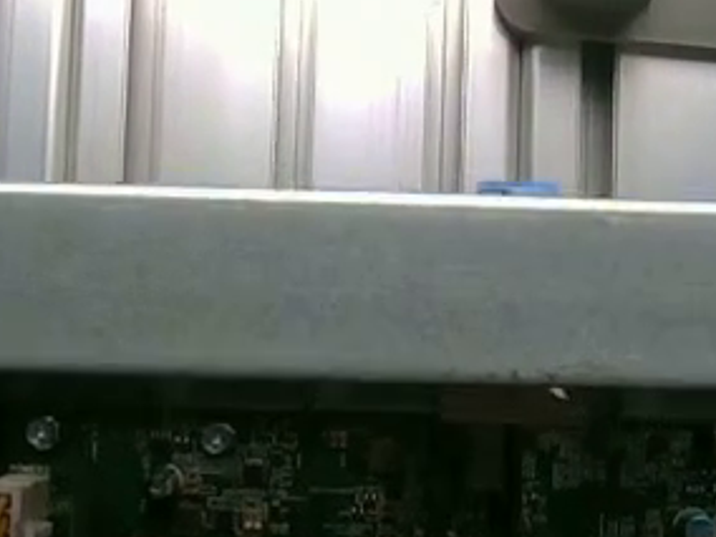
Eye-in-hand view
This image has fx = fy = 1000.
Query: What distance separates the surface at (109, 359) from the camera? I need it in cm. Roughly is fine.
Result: 9 cm.
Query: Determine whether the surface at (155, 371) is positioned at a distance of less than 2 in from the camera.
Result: no
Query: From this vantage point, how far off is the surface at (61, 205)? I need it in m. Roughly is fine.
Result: Maybe 0.09 m.
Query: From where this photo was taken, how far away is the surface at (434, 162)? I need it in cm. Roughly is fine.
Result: Somewhere near 26 cm.
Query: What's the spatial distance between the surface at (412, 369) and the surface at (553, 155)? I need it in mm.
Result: Just about 183 mm.
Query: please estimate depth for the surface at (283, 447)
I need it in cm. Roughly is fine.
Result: About 24 cm.
